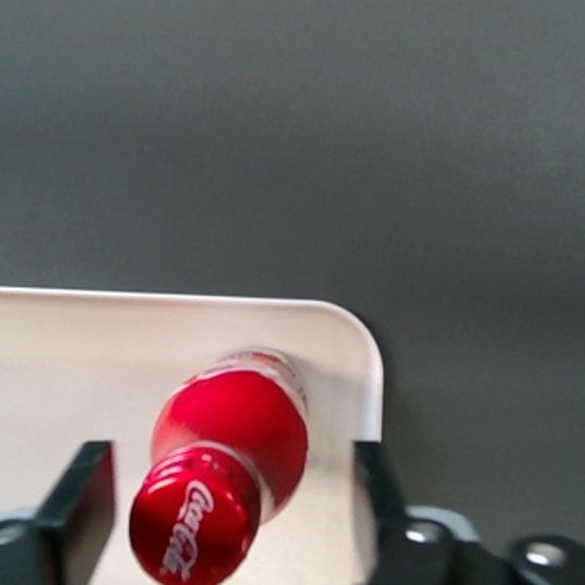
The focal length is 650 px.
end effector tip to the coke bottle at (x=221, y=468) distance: 16 mm
